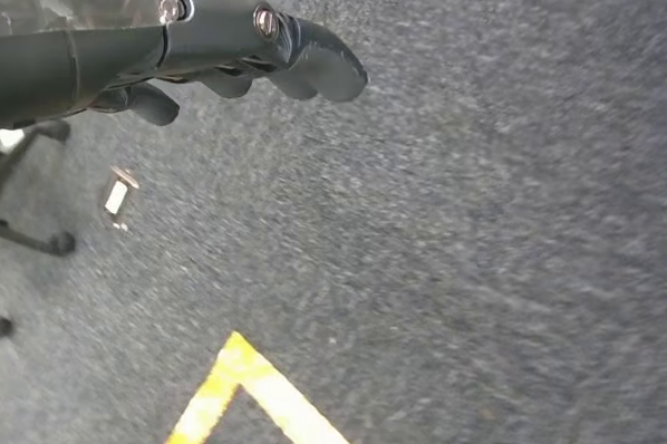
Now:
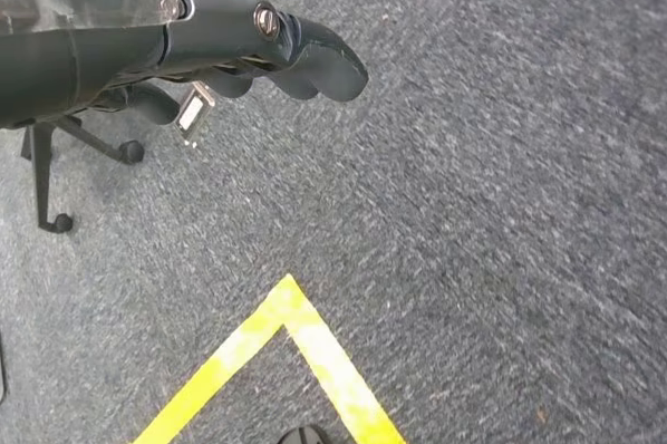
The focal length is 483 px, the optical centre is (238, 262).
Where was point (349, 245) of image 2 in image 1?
[286, 293]
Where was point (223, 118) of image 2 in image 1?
[148, 197]
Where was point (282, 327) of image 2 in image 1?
[239, 385]
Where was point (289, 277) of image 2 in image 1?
[236, 334]
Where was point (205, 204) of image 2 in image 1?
[144, 281]
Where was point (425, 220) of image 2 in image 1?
[348, 256]
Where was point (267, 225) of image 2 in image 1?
[206, 290]
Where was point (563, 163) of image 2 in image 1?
[450, 185]
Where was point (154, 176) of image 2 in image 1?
[89, 263]
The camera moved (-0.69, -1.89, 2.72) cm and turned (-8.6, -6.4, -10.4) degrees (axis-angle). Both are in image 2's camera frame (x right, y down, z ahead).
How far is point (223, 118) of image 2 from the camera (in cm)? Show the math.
Match in image 1: (148, 197)
Lens distortion: small
With the camera's turn undone = (148, 197) rotated by (8.6, 6.4, 10.4) degrees = (221, 112)
Disparity in y = 112 - 118 = -6 px, too small to triangulate
Estimated depth ≈ 92.6 cm
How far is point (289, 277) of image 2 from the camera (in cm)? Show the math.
Match in image 1: (236, 334)
Lens distortion: small
With the camera's turn undone = (236, 334) rotated by (8.6, 6.4, 10.4) degrees = (283, 265)
Disparity in y = 265 - 277 = -12 px
Pixels from centre = 265 - 262 = 3 px
Depth = (focal length * move down - pixels from centre * move ahead) / disparity = (483 * (-1.89) - 3 * 2.72) / (-12) = (-912.87 - 8.16) / (-12) = -921.03 / (-12) = 76.8 cm
